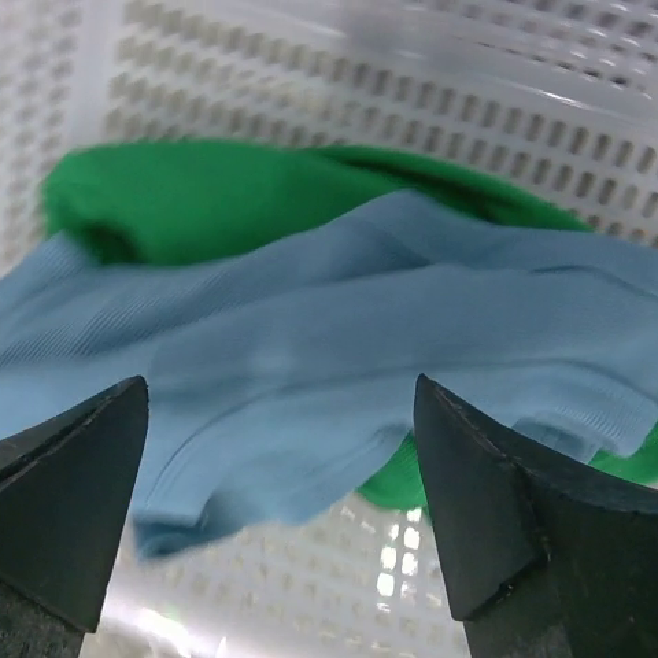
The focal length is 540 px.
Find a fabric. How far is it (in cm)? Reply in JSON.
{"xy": [281, 366], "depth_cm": 17.0}
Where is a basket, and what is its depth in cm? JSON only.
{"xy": [586, 102], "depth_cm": 21.5}
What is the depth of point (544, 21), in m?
0.200
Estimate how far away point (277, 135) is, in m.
0.236
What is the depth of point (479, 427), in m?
0.105
